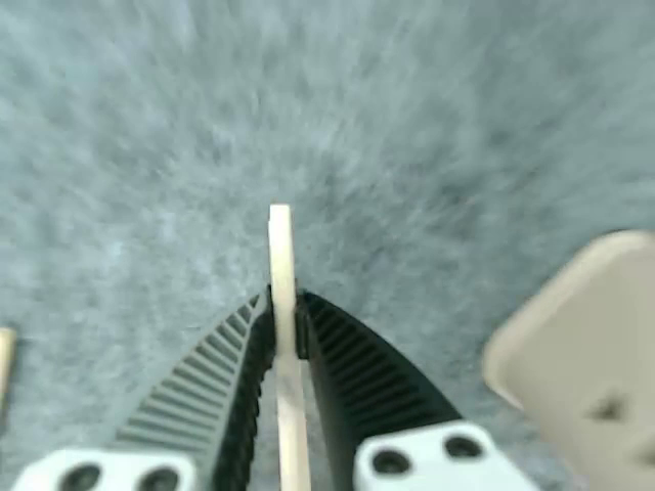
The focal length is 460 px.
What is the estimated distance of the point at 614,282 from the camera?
0.480 ft

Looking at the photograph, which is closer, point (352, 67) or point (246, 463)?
point (246, 463)

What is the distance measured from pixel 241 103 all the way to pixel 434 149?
56 mm

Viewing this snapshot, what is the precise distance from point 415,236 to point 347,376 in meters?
0.059

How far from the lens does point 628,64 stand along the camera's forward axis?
0.129 meters

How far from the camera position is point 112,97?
0.407 feet

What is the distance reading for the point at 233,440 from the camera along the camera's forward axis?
0.086 meters

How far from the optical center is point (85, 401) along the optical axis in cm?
15.4

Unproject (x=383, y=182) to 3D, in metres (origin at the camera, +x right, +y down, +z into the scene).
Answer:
(0.017, -0.020, 0.136)

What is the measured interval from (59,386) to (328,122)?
121 millimetres

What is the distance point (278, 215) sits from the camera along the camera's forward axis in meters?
0.129

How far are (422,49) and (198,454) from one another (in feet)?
0.361

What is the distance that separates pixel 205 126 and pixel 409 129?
0.057 meters

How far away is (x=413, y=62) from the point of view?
4.92 inches

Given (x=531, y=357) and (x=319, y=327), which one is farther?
(x=531, y=357)

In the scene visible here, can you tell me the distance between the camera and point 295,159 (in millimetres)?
132

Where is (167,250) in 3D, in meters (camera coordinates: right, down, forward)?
(-0.048, 0.000, 0.139)

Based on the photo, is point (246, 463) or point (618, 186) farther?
point (618, 186)

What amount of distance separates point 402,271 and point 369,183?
30 mm

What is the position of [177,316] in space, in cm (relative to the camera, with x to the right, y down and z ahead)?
(-4.7, 2.1, 14.6)

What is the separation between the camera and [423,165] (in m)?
0.135
